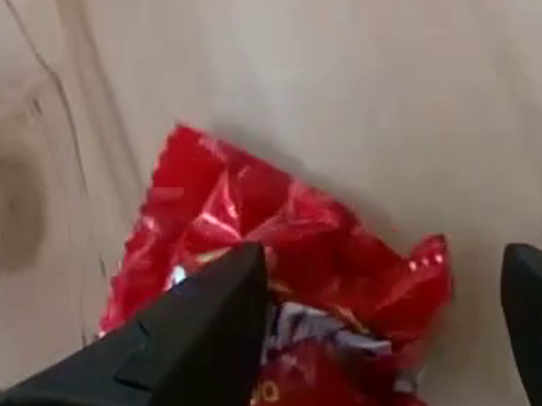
The estimated depth of point (x=153, y=345) from the camera is 2.7 inches.
The camera is separated from point (x=28, y=108) by 5.4 inches.
From the lens, point (x=123, y=6) is about 5.3 inches away.
The distance from the camera to point (x=440, y=297) is 4.4 inches.
The real-world distance between point (x=537, y=147) and point (x=153, y=345) is approximately 3.5 inches.
Measured point to point, point (x=36, y=49) and point (x=158, y=230) are 2.0 inches apart.
In this image, the depth of point (x=36, y=49) is roughly 5.4 inches.
The distance between the lens and point (x=158, y=230) is 4.9 inches.
